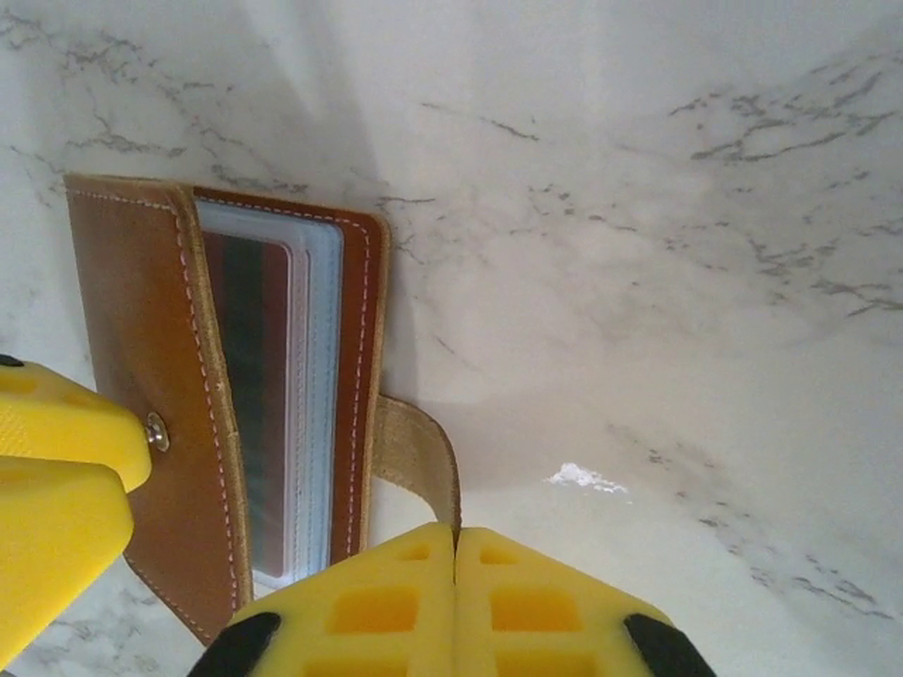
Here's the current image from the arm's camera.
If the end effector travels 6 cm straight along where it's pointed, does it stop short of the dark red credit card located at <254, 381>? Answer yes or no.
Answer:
no
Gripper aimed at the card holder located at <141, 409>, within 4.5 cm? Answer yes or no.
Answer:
no
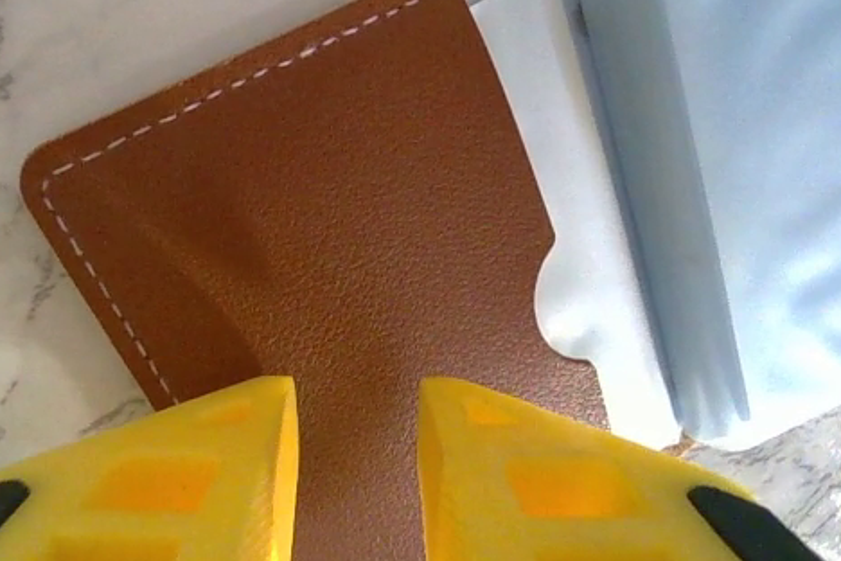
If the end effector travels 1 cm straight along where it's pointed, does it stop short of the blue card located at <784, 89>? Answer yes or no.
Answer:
yes
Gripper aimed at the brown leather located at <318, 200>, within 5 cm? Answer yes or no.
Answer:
yes
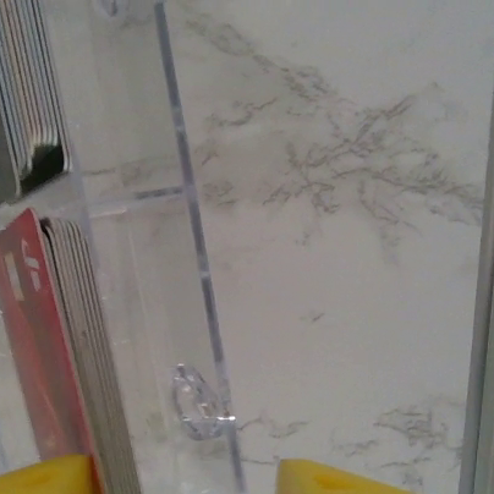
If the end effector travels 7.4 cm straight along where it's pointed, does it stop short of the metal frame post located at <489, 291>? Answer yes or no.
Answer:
yes
